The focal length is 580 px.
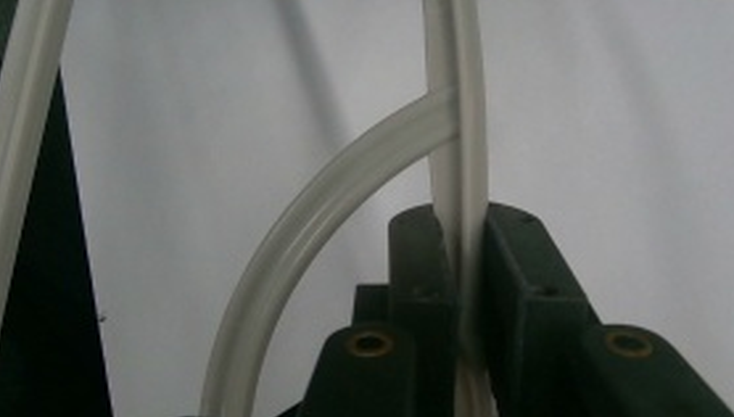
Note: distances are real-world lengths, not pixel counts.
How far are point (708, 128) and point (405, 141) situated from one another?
18.2 centimetres

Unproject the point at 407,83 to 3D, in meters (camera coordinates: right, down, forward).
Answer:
(0.017, -0.052, 0.240)

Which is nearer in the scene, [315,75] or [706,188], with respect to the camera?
[706,188]

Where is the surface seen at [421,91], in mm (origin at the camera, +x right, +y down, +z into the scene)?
(23, -48, 239)

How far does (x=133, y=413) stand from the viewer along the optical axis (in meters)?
0.212

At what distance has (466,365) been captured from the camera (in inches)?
3.35

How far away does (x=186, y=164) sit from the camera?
0.793 ft

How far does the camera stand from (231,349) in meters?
0.090

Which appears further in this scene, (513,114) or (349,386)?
(513,114)

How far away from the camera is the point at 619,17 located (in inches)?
9.32

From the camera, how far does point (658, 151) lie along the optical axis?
0.216m

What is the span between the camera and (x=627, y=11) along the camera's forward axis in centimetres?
23.7

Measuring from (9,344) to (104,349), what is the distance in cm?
9.4

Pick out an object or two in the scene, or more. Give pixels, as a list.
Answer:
- hanger (447, 48)

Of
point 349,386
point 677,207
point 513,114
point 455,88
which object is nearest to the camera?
point 349,386

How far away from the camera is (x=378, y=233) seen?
0.222 m

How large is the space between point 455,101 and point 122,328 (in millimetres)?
182

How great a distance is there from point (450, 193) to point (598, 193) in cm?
14.7
